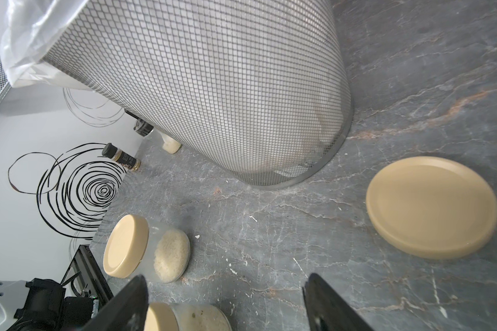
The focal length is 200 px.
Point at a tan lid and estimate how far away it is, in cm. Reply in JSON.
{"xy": [432, 204], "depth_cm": 17.3}
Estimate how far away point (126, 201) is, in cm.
61.4
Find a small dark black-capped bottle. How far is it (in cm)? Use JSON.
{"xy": [113, 152], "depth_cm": 61.2}
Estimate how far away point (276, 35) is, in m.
0.150
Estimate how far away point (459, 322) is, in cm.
15.1
